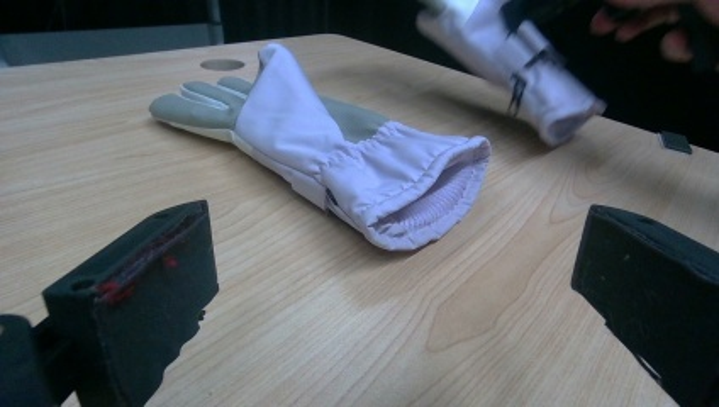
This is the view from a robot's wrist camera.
In this photo, does the held glove located at column 516, row 72 lie less than 10 cm from the point the shot was taken from? Reply YES or NO.
NO
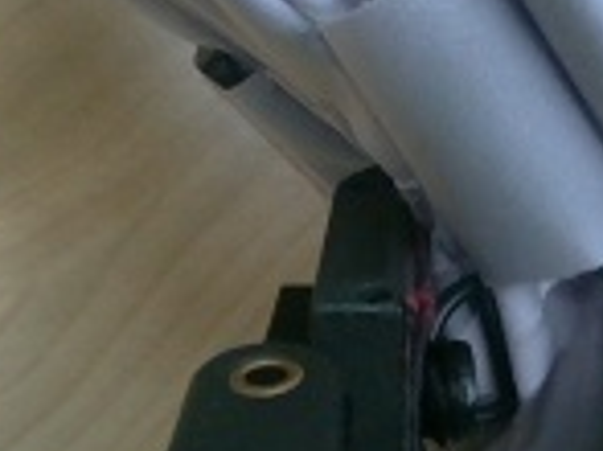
In this photo, does the point at column 96, row 366 lie less than 8.5 cm from the point the shot was taken from? Reply YES or NO.
NO
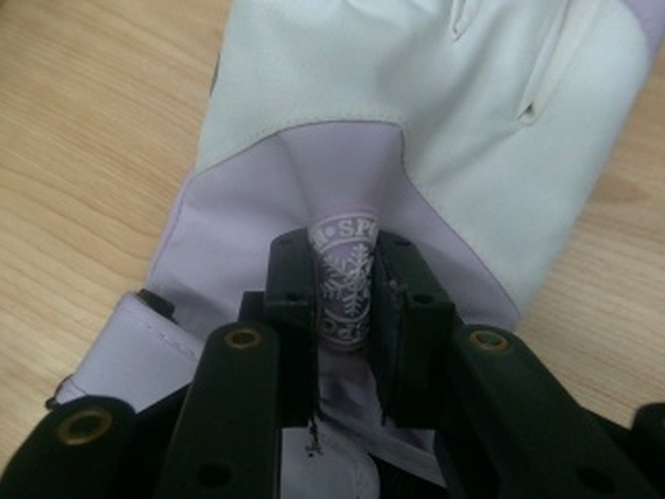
In this photo, does the round white badge located at column 343, row 283 lie less than 20 cm from the point the shot was taken from? Reply YES or NO.
YES
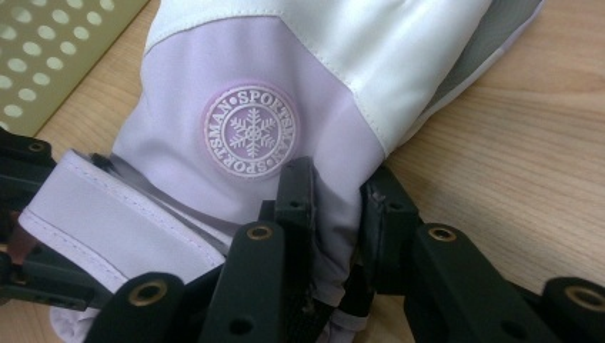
In this photo, does the lilac fabric located at column 336, row 239 lie less than 6 cm from the point the shot was taken from? Reply YES or NO.
NO
